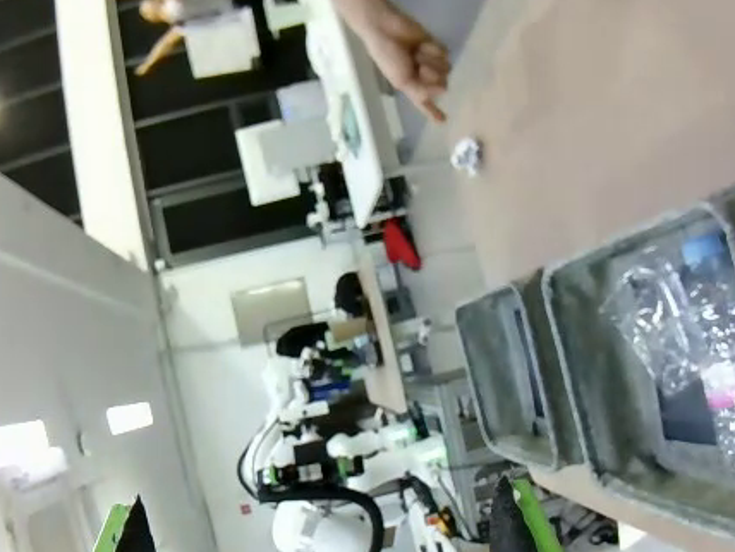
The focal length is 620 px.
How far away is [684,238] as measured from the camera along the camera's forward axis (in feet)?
1.513

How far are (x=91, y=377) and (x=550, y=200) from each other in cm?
363.5

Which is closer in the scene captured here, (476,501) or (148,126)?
(476,501)

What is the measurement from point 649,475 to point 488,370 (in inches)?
15.90

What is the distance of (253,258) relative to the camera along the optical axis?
6019 millimetres

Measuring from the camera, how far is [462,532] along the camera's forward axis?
217.1 cm

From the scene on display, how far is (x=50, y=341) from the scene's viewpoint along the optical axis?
3230 mm

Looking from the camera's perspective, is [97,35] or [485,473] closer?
[485,473]

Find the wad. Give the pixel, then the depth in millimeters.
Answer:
(462, 153), 938 millimeters

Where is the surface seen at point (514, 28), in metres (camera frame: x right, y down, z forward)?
(0.179, -0.296, 0.701)

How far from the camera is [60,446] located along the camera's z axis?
2.936m

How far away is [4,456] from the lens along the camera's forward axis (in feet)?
7.620

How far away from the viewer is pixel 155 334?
5564mm

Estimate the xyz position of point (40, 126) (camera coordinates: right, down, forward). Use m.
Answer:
(-3.020, -1.482, 5.259)

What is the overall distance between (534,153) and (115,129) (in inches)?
215.16

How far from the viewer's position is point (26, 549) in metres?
2.244

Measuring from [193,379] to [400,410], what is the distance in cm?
382.3

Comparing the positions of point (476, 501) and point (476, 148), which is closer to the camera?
point (476, 148)
